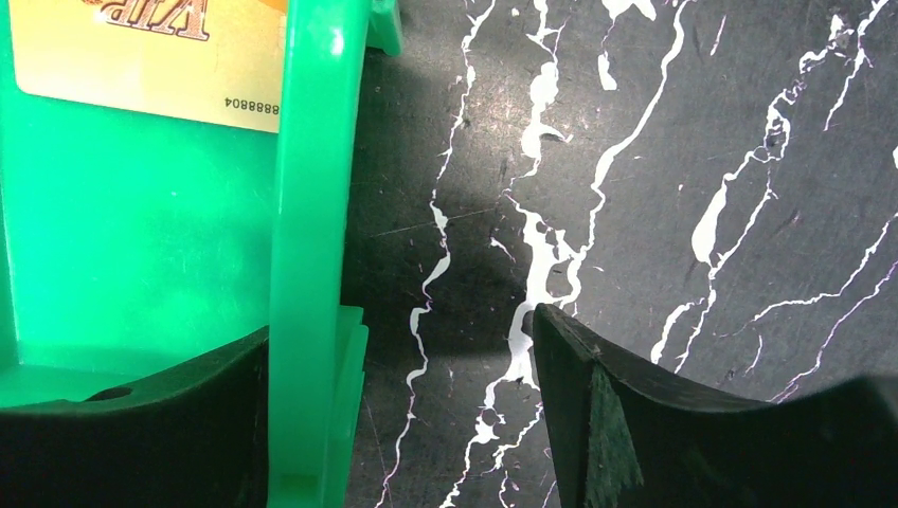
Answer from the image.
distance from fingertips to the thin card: 10.2 centimeters
